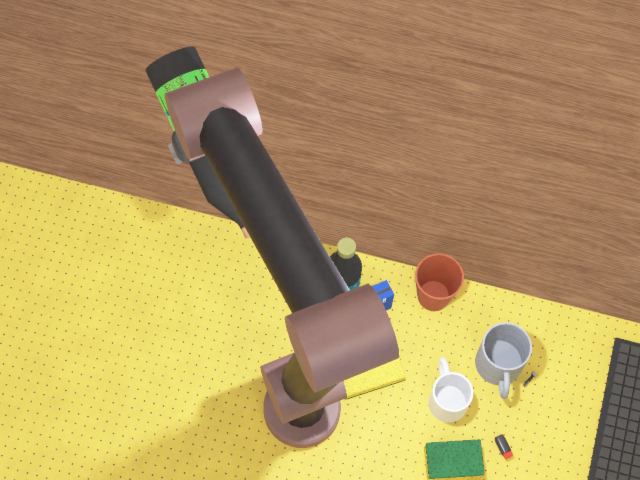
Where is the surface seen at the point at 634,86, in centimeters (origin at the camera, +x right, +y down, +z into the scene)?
(79.9, -39.0, 351.1)

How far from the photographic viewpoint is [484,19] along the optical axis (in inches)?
140.62

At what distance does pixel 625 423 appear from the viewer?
2350 mm

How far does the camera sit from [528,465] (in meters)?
2.34

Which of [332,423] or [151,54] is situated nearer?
[332,423]

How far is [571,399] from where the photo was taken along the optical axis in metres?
2.38

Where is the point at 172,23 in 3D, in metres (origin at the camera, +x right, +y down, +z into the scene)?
(-0.378, -0.555, 3.545)

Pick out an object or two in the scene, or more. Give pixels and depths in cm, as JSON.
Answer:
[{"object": "mug", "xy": [450, 395], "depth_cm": 237.4}, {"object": "sponge", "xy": [454, 460], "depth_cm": 230.3}]

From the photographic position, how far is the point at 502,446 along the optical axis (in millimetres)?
2330

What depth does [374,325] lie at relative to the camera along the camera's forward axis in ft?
5.33

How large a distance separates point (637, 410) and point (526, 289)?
95.8 cm

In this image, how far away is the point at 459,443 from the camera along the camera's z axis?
91.08 inches

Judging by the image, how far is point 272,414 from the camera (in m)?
2.32

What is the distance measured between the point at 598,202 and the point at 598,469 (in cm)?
119.2

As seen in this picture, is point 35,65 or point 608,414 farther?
point 35,65

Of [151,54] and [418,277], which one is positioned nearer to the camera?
[418,277]

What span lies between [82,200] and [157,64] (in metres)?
0.42
